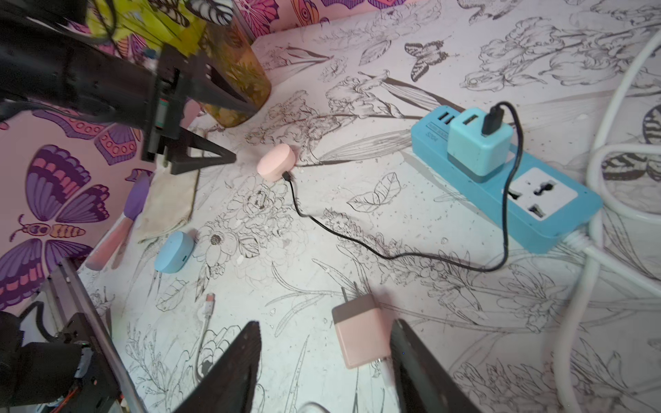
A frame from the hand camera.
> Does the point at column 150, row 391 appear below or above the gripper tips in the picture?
Below.
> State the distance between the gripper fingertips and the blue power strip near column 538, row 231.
0.176 m.
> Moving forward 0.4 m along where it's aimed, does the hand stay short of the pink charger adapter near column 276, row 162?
No.
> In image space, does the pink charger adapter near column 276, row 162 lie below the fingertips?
No.
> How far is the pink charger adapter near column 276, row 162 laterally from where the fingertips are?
Left: 0.073 m.
